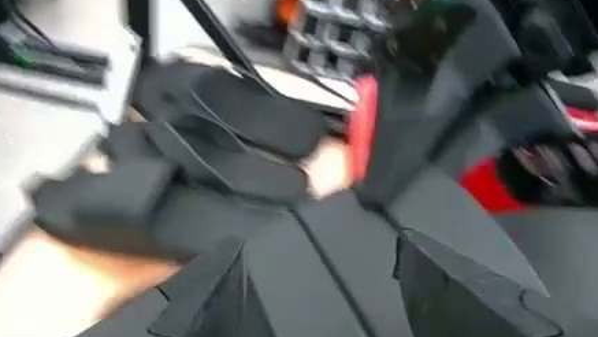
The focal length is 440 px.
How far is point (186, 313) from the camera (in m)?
0.06
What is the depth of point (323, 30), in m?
2.21
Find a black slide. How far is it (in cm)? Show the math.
Pixel: (184, 88)
Edges: (138, 80), (324, 132)
Apparent size = √((324 − 138)² + (132 − 80)²) = 193 px
Physical size ≈ 27.3 cm
Depth = focal length × physical size / apparent size = 440 × 27.3 / 193 = 62.2 cm
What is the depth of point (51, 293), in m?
0.41
